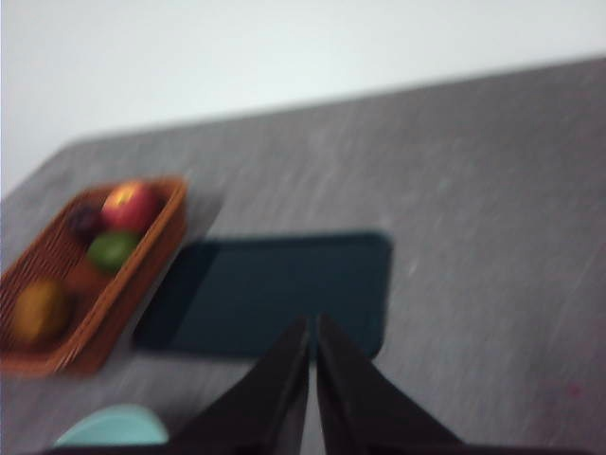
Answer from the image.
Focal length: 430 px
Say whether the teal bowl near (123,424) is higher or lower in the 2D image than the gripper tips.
lower
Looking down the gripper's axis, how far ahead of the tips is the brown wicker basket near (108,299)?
10.6 inches
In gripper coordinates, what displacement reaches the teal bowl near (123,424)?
left by 5.8 inches / down by 7.7 inches / forward by 6.1 inches
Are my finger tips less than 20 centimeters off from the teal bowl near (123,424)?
nope
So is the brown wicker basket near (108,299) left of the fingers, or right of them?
left
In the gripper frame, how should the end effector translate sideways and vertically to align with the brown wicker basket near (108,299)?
left by 8.0 inches / down by 5.9 inches
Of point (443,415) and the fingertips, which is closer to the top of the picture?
the fingertips
